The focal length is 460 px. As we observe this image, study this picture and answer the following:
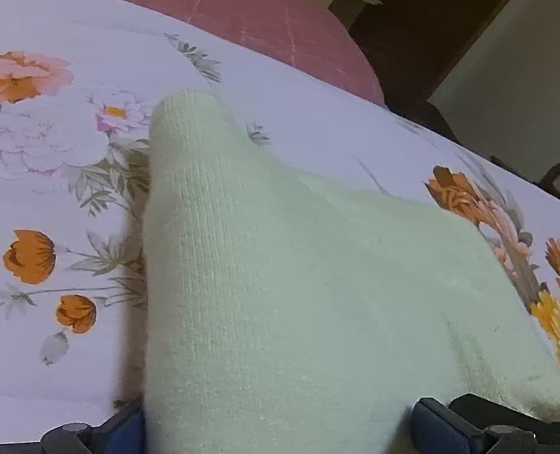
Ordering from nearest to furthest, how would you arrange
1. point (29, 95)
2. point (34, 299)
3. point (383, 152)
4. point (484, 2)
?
point (34, 299)
point (29, 95)
point (383, 152)
point (484, 2)

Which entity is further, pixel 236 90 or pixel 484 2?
pixel 484 2

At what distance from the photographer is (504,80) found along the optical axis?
2.681 meters

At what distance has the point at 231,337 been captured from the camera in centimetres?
12.9

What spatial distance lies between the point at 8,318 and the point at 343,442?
12.3 cm

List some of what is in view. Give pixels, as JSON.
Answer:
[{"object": "pale knit garment", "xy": [289, 287]}]

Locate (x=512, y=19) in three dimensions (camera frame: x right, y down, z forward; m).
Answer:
(1.576, -1.506, 2.686)

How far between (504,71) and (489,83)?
0.148m

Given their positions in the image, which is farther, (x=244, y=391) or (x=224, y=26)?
(x=224, y=26)

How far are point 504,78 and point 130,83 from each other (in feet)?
9.891

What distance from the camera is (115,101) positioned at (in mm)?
256

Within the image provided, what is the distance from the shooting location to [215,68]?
13.16 inches

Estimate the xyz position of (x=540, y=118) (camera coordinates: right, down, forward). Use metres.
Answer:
(1.524, -0.698, 2.380)

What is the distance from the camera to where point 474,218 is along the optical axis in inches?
14.72

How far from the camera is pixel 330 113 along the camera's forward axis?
374 mm

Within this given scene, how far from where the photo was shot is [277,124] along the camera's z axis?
0.320 metres

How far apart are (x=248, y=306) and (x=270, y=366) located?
0.020 meters

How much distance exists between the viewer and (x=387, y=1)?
2.555m
